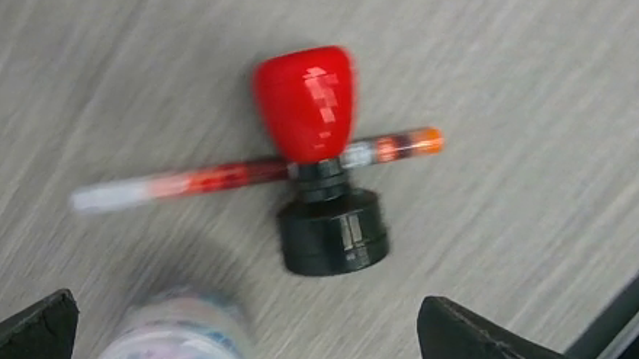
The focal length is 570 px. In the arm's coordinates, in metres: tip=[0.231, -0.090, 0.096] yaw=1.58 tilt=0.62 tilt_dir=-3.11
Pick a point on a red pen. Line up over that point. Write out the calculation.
Red pen: at (192, 180)
Going straight down, the gripper lands at: (258, 224)
Error right in the image ≈ -0.026 m
Error up in the image ≈ 0.019 m
Image right, in the arm's axes = (cos(yaw), sin(yaw)) = (cos(1.58), sin(1.58)) = (-0.009, 1.000)
Image up, in the arm's axes = (-sin(yaw), cos(yaw)) = (-1.000, -0.009)
Move = error right * image right + error up * image up = -0.026 * (-0.009, 1.000) + 0.019 * (-1.000, -0.009) = (-0.019, -0.026) m
New position = tip + move = (0.231, -0.090) + (-0.019, -0.026) = (0.212, -0.116) m
Distance to move = sqrt((-0.019)^2 + (-0.026)^2) = 0.032 m
Lined up before the move (within 0.02 m)? 0.032 >= 0.02, so no
